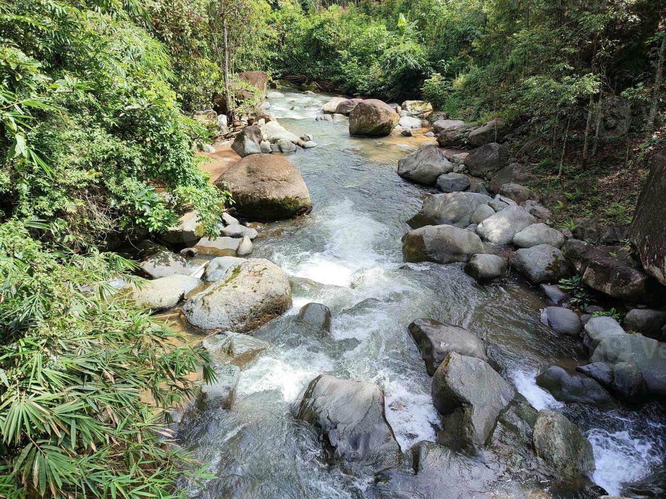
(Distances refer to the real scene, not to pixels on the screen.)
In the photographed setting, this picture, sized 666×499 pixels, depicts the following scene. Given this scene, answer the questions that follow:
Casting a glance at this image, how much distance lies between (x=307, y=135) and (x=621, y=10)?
11.6 m

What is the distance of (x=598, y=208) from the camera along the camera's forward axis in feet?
29.1

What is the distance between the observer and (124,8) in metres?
9.00

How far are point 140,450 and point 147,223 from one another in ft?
16.1

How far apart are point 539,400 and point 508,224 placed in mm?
4974

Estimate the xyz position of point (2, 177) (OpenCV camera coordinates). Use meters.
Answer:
(-4.52, -0.99, 5.23)

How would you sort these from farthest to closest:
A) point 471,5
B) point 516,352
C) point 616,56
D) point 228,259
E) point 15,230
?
point 471,5 > point 616,56 > point 228,259 > point 516,352 > point 15,230

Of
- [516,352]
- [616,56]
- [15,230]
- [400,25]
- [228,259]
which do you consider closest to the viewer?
[15,230]

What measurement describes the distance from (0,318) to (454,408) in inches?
195

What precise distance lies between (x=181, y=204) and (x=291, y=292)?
304 cm

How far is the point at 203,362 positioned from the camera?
15.1 feet

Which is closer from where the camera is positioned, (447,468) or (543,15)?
(447,468)

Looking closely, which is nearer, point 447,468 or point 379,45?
point 447,468

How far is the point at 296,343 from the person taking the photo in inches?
253

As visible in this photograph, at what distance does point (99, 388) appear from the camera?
3137mm

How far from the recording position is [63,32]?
5695 millimetres

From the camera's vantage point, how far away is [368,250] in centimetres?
930

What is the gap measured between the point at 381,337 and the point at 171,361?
373 cm

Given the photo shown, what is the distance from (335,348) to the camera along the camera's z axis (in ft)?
20.9

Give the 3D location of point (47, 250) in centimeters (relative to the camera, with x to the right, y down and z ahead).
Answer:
(-321, 1, 429)

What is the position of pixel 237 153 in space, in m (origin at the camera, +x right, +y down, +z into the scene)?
(-3.65, -3.70, 14.60)

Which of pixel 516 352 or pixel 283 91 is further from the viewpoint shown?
pixel 283 91

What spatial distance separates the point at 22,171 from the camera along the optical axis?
5.10 metres
